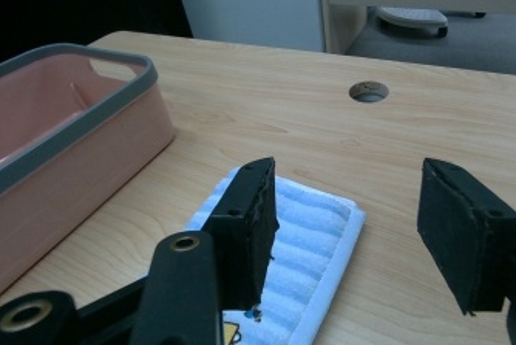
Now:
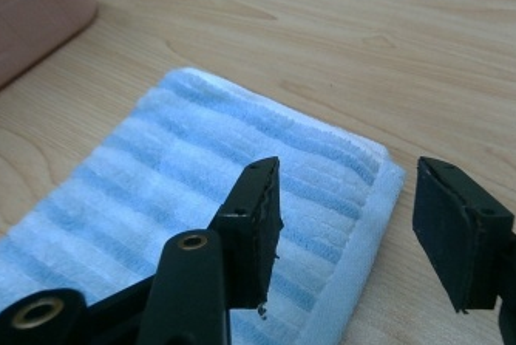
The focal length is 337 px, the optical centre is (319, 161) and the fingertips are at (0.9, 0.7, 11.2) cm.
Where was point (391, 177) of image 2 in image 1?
[357, 216]
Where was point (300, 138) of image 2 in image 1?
[308, 199]
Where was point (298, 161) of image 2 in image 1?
[308, 211]
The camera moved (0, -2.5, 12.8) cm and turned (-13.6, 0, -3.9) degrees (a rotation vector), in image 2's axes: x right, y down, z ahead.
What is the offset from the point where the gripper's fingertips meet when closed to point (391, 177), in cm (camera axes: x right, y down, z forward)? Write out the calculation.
In image 1: (357, 216)
Lens distortion: small
Corrected for the turn = (357, 216) rotated by (13.6, 0, 3.9) degrees = (356, 138)
Shift in y = 138 - 177 = -39 px
Pixels from centre = 138 - 161 = -23 px
Depth = (focal length * move down - pixels from centre * move ahead) / shift = (337 * (-2.5) - (-23) * 12.8) / (-39) = (-842.5 - (-294.4)) / (-39) = -548.1 / (-39) = 14.1 cm
Right of the camera = (x - centre x) * depth / focal length = (391 - 319) * 14.1 / 337 = 3.0 cm
Down from the camera = (y - centre y) * depth / focal length = (177 - 161) * 14.1 / 337 = 0.7 cm
Offset = (right, down, depth) - fingertips = (3.0, 0.7, 14.1) - (0.9, 0.7, 11.2) = (2.1, 0.0, 2.9) cm
Between the fingers? no
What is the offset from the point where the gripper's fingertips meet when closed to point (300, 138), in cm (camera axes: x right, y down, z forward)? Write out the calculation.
In image 1: (308, 199)
Lens distortion: small
Corrected for the turn = (308, 199) rotated by (13.6, 0, 3.9) degrees = (308, 118)
Shift in y = 118 - 138 = -20 px
Pixels from centre = 118 - 161 = -43 px
Depth = (focal length * move down - pixels from centre * move ahead) / shift = (337 * (-2.5) - (-43) * 12.8) / (-20) = (-842.5 - (-550.4)) / (-20) = -292.1 / (-20) = 14.6 cm
Right of the camera = (x - centre x) * depth / focal length = (300 - 319) * 14.6 / 337 = -0.8 cm
Down from the camera = (y - centre y) * depth / focal length = (138 - 161) * 14.6 / 337 = -1.0 cm
Offset = (right, down, depth) - fingertips = (-0.8, -1.0, 14.6) - (0.9, 0.7, 11.2) = (-1.7, -1.7, 3.4) cm
Between the fingers? no
